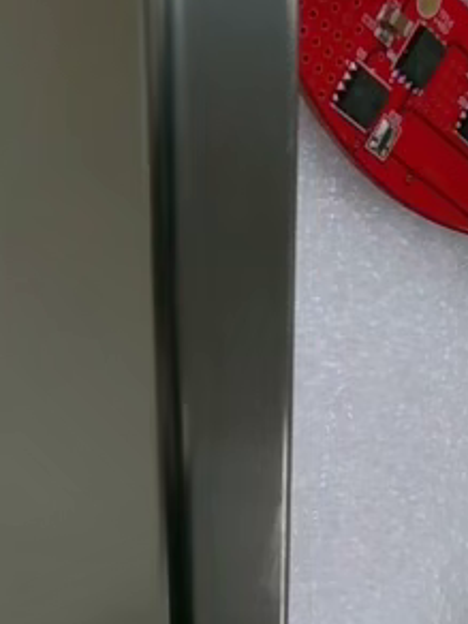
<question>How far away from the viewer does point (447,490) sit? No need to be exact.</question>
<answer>17cm</answer>
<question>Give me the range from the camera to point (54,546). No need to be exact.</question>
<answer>13cm</answer>
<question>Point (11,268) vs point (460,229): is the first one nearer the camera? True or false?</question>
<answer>True</answer>
